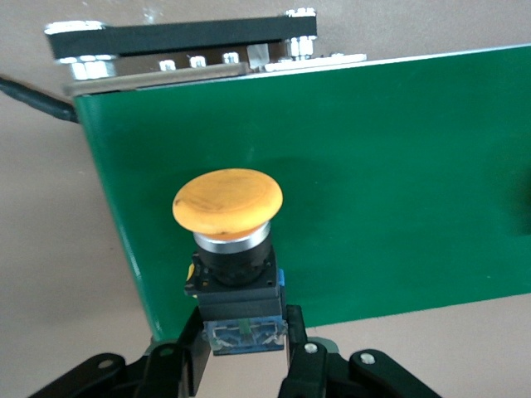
Q: How far is the yellow-capped button at pixel (226,203) from me, looking through this camera?
A: 10.6 cm.
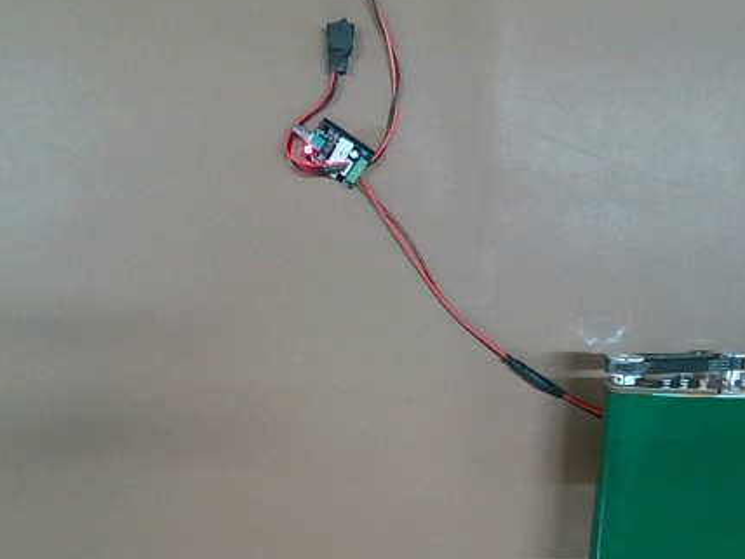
Q: How far is the small circuit board at pixel (335,150) from me, looking through this camera?
A: 53.1 cm.
